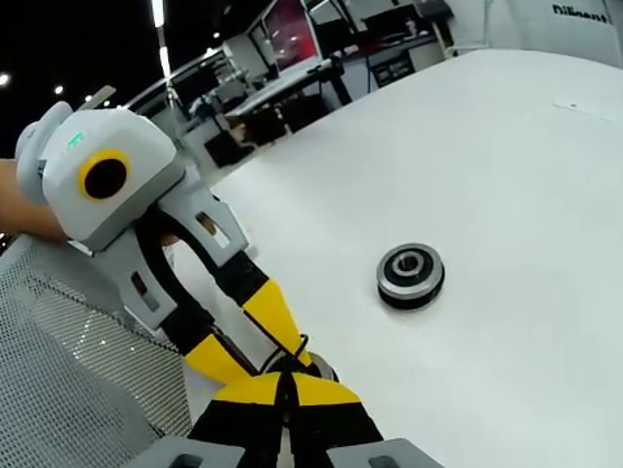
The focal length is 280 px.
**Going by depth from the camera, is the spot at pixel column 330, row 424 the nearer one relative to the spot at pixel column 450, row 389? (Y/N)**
Y

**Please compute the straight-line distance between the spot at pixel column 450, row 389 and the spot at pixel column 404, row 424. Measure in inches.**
1.1 inches

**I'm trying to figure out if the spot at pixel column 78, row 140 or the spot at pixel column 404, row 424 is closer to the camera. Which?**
The spot at pixel column 78, row 140

